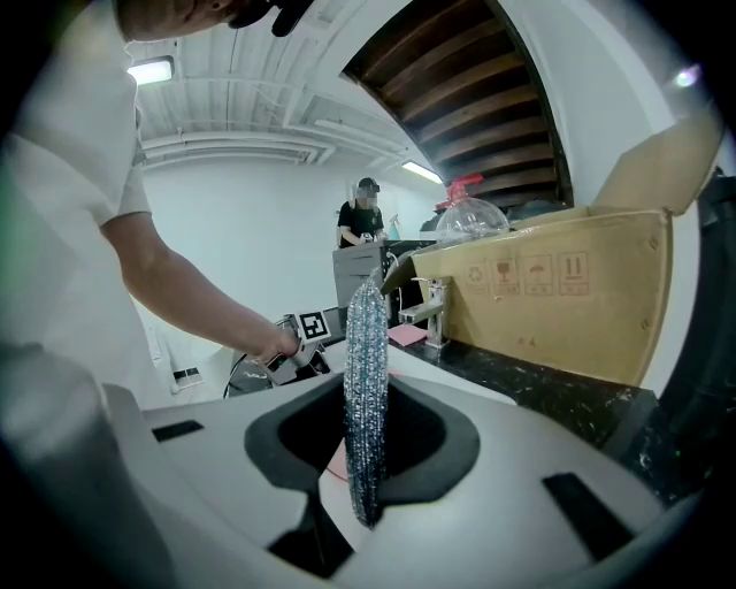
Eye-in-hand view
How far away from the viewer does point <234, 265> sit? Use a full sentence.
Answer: The estimated depth of point <234, 265> from the camera is 5.7 ft.
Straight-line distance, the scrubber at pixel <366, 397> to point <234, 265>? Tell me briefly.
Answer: Straight-line distance, the scrubber at pixel <366, 397> to point <234, 265>: 7.6 ft.
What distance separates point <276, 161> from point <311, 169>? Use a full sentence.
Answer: The estimated distance from point <311, 169> to point <276, 161> is 1.6 ft.
